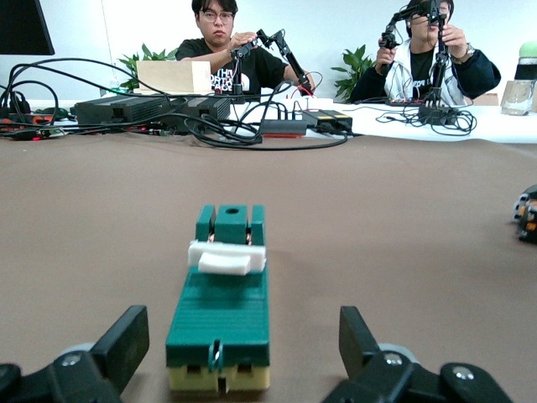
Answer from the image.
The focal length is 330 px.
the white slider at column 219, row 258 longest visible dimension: 4.0 centimetres
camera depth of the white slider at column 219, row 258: 15.8 centimetres
